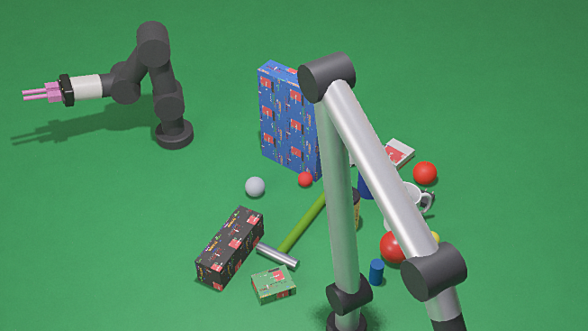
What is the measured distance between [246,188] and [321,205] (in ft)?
0.656

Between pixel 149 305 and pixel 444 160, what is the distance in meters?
0.880

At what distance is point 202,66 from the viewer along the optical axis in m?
2.170

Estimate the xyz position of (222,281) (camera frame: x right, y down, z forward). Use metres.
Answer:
(-0.163, 0.267, 1.501)

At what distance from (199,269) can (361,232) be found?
0.417 meters

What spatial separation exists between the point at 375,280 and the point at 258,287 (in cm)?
26.6

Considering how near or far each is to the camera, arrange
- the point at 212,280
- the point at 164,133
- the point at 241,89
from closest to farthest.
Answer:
the point at 212,280, the point at 164,133, the point at 241,89

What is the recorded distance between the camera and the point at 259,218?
1.580 metres

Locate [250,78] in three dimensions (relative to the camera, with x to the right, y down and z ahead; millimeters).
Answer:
(-139, -278, 2115)

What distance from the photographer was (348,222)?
121.7 centimetres

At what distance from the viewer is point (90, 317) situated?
146.5 centimetres

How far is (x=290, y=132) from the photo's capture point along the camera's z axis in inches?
67.47

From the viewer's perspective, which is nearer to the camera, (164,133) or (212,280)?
(212,280)

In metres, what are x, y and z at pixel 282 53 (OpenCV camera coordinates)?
(-0.040, -0.375, 2.215)

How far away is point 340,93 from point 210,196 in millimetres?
777

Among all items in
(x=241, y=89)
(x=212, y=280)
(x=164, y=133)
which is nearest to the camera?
(x=212, y=280)

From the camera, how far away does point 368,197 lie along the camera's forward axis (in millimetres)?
1716

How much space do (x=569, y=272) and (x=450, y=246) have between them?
0.710m

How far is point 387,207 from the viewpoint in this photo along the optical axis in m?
1.000

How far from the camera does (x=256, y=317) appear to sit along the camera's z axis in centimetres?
146.6

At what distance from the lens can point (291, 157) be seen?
177.4 cm

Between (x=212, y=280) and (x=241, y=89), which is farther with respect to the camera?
(x=241, y=89)
